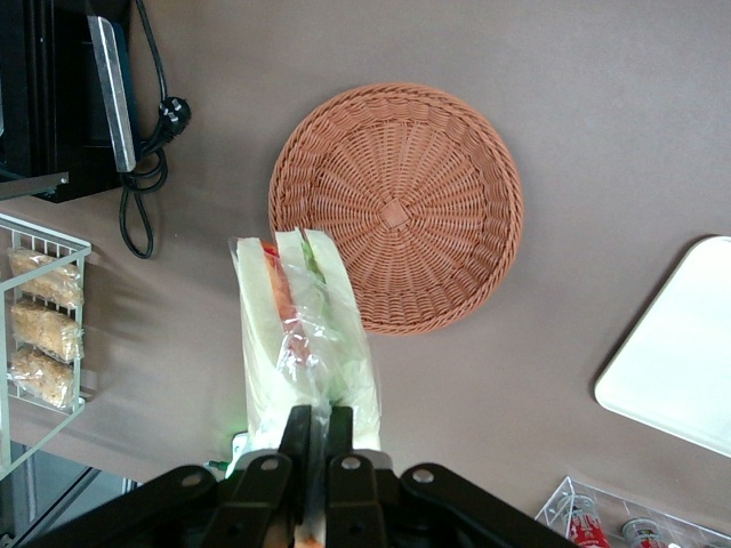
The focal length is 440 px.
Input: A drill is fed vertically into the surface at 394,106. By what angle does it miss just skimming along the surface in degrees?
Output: 34°
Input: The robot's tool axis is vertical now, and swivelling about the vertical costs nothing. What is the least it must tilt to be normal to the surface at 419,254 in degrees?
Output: 3°
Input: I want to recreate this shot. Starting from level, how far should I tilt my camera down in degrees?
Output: 67°
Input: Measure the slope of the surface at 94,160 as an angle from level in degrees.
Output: 89°
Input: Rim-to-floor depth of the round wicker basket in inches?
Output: 1.7 inches
